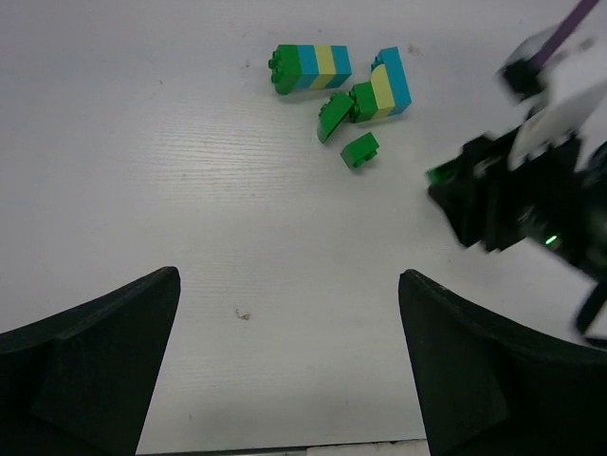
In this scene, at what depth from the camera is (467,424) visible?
88 mm

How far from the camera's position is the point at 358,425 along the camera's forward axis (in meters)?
0.396

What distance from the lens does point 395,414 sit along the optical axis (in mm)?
399

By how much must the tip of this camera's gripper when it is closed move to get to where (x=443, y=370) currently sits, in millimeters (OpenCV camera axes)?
(45, 21, -47)

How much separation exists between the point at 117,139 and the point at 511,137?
0.369m

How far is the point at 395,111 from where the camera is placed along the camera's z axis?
1.320 ft

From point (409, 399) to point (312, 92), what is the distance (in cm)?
35.4

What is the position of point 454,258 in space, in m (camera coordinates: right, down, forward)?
(0.174, 0.028, 0.414)

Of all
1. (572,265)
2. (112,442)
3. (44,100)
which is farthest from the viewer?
(44,100)

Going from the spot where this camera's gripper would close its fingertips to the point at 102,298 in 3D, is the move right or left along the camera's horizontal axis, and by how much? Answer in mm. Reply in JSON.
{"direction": "left", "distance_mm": 51}

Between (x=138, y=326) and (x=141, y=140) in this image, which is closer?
(x=138, y=326)

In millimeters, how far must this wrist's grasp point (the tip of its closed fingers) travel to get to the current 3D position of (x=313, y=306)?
258

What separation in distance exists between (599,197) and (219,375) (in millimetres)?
355

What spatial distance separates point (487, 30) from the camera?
0.433 metres

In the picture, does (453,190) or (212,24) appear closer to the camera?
(453,190)

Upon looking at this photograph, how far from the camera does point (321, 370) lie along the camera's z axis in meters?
0.396

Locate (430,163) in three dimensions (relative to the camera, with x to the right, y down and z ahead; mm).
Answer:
(147, -79, 418)

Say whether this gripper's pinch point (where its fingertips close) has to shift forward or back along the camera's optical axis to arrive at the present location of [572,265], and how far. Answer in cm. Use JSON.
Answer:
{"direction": "forward", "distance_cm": 8.2}

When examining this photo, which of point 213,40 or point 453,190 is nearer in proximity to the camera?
point 453,190

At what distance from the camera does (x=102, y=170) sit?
38.9 cm

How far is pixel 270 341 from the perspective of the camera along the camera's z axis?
1.291ft

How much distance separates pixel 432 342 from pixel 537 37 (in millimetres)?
201

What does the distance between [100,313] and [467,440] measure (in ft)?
0.317

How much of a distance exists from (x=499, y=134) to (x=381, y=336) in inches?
10.60

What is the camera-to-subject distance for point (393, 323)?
405mm

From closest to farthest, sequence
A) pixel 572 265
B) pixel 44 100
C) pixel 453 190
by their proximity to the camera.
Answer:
pixel 572 265 < pixel 453 190 < pixel 44 100

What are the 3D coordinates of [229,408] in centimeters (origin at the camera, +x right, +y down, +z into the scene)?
(-7.4, 18.2, 38.6)
